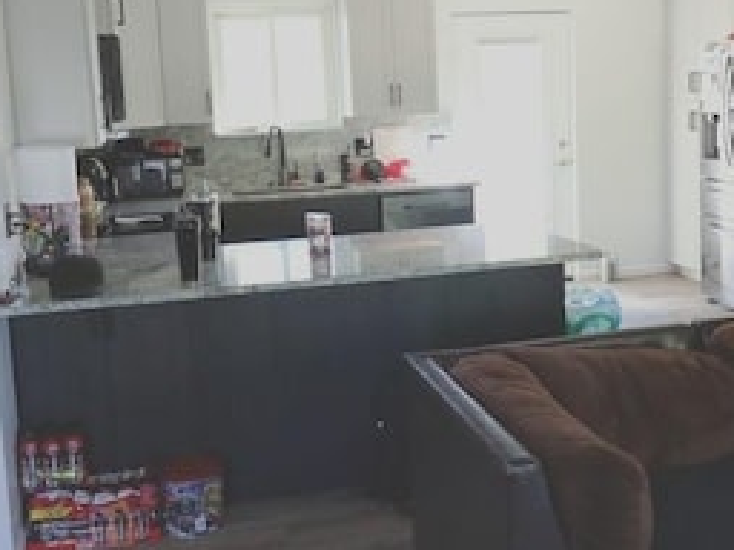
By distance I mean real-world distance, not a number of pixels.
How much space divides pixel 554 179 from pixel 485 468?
5.20 m

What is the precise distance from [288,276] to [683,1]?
4521 mm

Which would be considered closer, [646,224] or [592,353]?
[592,353]

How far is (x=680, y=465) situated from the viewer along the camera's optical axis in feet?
8.77

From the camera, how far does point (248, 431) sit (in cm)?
369

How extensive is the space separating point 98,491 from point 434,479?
148 centimetres

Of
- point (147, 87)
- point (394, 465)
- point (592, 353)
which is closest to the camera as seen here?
point (592, 353)

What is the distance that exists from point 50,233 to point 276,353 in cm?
100

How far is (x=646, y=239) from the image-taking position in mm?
7235

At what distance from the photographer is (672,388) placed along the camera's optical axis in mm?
2691

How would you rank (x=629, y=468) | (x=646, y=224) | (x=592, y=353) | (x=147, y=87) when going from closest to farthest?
1. (x=629, y=468)
2. (x=592, y=353)
3. (x=147, y=87)
4. (x=646, y=224)

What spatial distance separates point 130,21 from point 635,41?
11.9 feet

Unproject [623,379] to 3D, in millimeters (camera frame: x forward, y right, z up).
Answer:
(2670, 733, -295)

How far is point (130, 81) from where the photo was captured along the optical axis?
5839 mm

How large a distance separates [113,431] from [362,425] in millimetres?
927

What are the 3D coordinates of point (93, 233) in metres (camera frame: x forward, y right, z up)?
(4.72, -1.32, 0.21)

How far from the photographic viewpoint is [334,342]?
3.68 m

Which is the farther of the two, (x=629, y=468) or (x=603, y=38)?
(x=603, y=38)

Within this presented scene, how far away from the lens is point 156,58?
6092mm

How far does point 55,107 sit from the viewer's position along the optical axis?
3879mm

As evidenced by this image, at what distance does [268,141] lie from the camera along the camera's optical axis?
6602mm

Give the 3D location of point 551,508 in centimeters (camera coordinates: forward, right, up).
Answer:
(205, 40, -50)
